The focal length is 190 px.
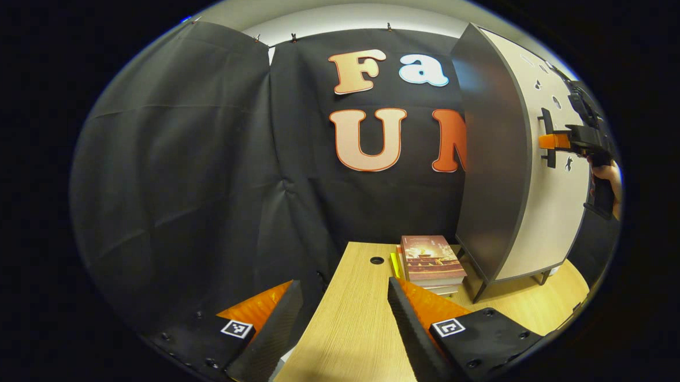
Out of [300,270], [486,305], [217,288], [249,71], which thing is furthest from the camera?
[300,270]

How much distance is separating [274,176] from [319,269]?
26.02 inches

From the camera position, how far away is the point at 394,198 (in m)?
0.83

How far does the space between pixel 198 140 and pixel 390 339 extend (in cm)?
85.5

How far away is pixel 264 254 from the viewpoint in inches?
28.29

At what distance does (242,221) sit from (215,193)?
16.9cm

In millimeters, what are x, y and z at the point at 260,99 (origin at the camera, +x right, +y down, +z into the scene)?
(-343, -447, 657)

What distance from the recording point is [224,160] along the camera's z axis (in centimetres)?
55.6

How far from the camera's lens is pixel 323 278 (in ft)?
3.40

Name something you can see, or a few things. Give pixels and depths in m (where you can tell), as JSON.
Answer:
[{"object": "handle", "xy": [547, 127]}, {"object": "wooden table", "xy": [350, 335], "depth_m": 0.343}, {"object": "tall cabinet", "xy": [489, 161], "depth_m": 0.409}]

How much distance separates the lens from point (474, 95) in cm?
42.0

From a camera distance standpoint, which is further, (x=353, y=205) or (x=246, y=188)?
(x=353, y=205)

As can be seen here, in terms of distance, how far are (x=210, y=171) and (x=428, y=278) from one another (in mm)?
765

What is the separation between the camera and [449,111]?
0.67 metres

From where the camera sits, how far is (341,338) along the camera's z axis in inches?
13.09

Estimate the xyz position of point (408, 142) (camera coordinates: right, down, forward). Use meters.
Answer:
(0.299, -0.244, 0.761)

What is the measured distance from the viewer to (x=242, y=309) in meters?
0.08

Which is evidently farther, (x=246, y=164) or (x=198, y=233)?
(x=246, y=164)
